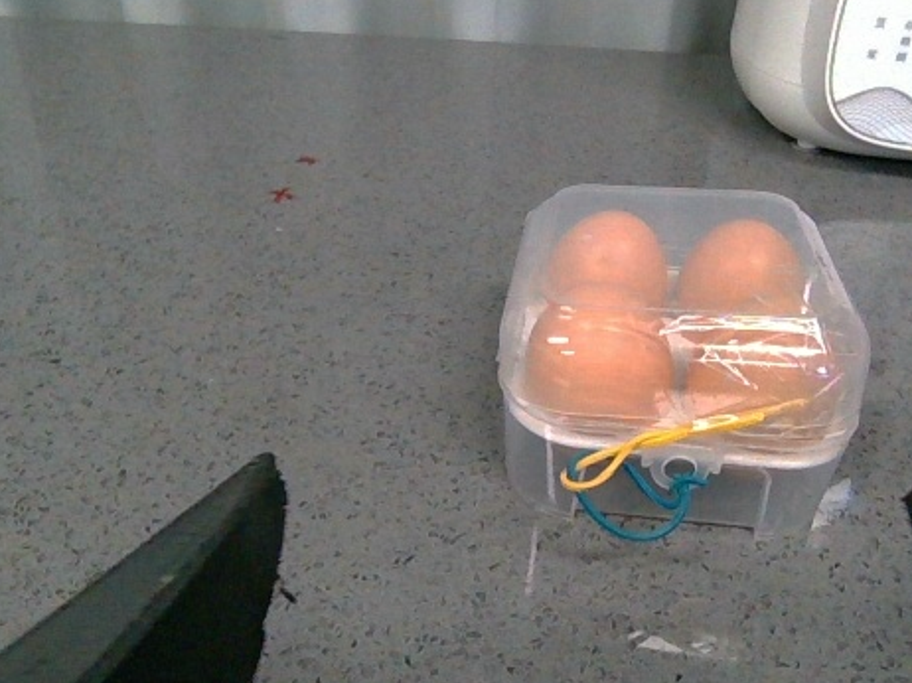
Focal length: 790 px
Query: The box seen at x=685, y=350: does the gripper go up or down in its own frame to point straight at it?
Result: down
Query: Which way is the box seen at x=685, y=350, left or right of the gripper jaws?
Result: right
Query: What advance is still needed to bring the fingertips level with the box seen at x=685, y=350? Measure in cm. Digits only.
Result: 9.8
